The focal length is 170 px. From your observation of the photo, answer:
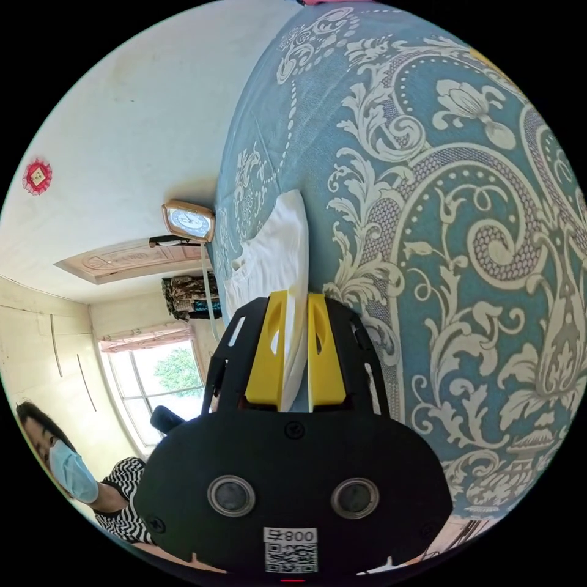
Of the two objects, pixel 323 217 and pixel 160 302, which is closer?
pixel 323 217

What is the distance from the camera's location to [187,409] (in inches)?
118.09

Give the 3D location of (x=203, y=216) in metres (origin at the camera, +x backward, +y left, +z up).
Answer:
(-0.968, 0.609, 0.554)

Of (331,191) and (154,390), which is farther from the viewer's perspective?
(154,390)

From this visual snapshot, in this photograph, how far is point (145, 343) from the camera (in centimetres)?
255.6

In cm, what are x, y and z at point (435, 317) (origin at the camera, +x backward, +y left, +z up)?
(-8.8, -9.0, -1.2)

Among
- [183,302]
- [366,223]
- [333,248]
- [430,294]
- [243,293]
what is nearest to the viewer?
[430,294]

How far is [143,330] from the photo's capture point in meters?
2.576

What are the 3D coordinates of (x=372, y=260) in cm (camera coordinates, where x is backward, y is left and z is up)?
(-12.8, -6.2, 3.1)

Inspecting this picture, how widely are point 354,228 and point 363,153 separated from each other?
6.8 cm

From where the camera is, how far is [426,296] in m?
0.093

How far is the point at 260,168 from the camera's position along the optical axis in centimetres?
30.0

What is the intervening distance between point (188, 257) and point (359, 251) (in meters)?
2.559

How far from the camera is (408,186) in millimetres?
86

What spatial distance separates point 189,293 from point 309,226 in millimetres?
2716

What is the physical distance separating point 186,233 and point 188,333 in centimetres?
256.4

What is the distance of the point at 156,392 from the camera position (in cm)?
269.7

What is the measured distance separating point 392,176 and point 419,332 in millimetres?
113

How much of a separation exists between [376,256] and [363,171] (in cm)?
7.4

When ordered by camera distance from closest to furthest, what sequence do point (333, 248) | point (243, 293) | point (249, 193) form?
point (333, 248) → point (249, 193) → point (243, 293)

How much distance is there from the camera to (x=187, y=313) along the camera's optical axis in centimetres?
259.4

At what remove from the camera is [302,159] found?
177 mm

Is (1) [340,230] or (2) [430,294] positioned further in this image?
(1) [340,230]
